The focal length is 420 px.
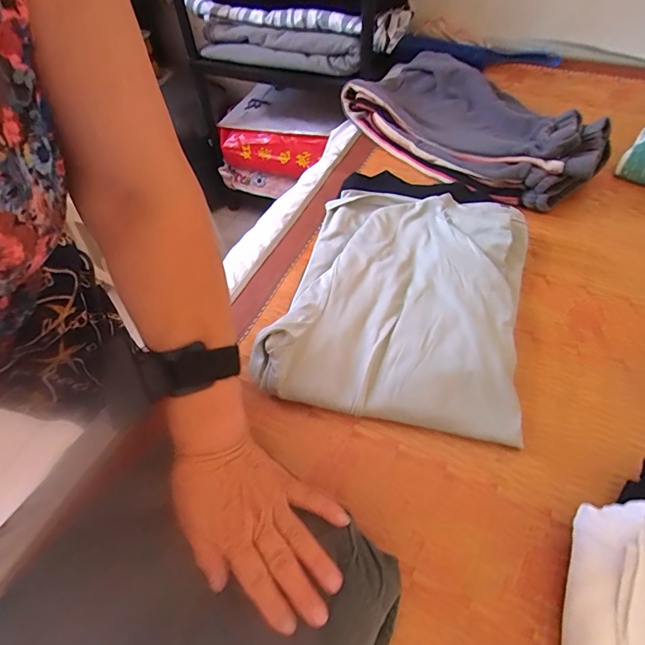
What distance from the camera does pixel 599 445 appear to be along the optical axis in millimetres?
417

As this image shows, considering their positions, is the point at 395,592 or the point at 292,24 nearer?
the point at 395,592

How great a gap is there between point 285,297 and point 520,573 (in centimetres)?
38.2

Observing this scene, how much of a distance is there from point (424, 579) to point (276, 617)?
0.132 m

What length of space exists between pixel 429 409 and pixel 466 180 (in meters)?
0.383

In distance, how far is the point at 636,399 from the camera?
43.6cm

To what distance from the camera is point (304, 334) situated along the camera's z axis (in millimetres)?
454

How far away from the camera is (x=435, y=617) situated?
13.46 inches

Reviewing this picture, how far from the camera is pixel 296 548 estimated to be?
32.0 cm

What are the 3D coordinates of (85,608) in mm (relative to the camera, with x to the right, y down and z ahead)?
(-178, 214, 316)

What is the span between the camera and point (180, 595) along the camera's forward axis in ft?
1.070

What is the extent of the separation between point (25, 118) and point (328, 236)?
397 millimetres

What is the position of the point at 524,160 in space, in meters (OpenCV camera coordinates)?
(0.283, -0.228, 0.592)

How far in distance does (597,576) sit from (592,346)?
24.9 cm

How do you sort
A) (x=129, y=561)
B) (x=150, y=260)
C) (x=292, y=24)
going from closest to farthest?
(x=150, y=260) < (x=129, y=561) < (x=292, y=24)

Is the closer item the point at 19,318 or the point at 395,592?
the point at 395,592

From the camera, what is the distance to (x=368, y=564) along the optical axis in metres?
0.318

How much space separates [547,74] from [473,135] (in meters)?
0.187

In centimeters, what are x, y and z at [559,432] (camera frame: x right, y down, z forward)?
(24.2, 11.2, 43.0)

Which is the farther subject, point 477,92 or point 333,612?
point 477,92

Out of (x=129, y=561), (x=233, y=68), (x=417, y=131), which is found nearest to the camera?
(x=129, y=561)

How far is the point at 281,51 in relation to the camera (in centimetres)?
99.5

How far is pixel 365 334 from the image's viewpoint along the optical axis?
47.3cm
